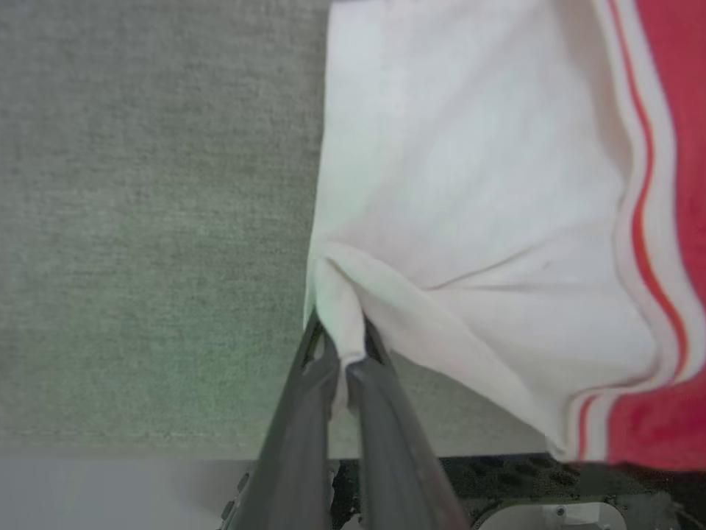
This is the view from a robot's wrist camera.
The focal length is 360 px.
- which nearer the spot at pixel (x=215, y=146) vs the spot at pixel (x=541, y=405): The spot at pixel (x=215, y=146)
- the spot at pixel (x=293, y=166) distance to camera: 97 mm
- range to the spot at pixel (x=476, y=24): 93 mm
